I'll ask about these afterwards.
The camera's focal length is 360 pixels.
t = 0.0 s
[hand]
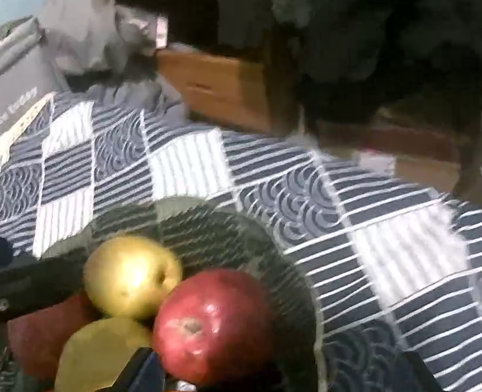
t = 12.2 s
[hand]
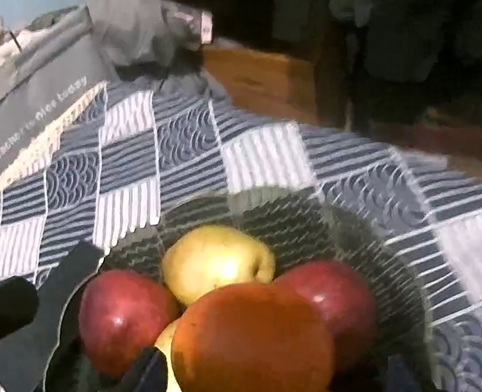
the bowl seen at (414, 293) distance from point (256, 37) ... 32 inches
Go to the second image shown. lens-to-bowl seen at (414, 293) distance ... 7 inches
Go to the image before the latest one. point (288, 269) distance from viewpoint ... 8 inches
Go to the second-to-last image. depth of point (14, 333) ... 8 inches
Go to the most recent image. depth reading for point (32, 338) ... 10 inches
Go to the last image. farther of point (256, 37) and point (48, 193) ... Point (256, 37)
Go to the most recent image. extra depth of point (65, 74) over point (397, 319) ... 12 inches
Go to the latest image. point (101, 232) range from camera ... 13 inches
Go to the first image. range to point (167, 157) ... 13 inches
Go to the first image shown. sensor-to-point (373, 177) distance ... 11 inches
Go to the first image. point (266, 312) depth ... 8 inches
